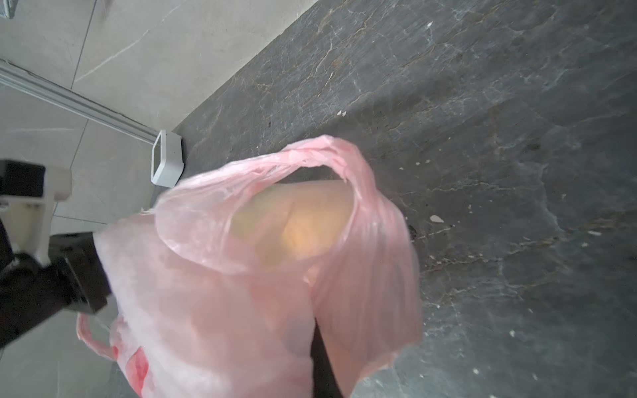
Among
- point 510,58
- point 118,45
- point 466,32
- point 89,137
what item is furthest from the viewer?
point 89,137

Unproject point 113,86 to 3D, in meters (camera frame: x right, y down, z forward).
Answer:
(-0.485, -0.270, 0.569)

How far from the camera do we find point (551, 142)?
5.57 inches

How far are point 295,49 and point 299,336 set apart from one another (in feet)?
1.258

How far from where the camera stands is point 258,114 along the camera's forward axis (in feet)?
1.238

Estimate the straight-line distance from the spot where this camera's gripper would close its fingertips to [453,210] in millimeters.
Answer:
140

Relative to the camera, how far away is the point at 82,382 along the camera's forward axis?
1.788 ft

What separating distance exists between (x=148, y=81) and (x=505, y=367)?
2.446 feet

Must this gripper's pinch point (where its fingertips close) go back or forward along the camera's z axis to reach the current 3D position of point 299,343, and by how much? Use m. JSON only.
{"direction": "back", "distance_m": 0.019}

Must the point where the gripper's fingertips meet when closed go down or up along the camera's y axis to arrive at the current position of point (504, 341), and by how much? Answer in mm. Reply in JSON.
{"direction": "down", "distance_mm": 29}

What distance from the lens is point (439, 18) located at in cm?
21.0

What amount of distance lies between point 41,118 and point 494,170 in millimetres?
912

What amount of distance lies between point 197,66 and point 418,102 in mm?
494

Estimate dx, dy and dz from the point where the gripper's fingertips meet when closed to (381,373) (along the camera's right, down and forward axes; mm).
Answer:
(60, 74, 75)

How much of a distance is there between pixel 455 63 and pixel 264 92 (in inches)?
11.06

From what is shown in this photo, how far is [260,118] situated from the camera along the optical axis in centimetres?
37.1

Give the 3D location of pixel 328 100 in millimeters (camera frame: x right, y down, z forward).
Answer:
(30, -116, 278)

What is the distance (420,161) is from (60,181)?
0.345m

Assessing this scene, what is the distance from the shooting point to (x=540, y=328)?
12.6 centimetres

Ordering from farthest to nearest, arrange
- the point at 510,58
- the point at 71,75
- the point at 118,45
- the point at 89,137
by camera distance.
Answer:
1. the point at 89,137
2. the point at 71,75
3. the point at 118,45
4. the point at 510,58

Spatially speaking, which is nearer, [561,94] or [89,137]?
[561,94]

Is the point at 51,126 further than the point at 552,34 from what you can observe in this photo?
Yes

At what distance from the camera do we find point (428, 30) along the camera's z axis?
0.703ft

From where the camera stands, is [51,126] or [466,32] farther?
[51,126]

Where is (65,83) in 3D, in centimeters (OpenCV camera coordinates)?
(-60.5, -27.7, 56.4)

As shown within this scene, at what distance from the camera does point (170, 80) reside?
54.0cm

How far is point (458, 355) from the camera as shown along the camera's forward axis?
145 mm
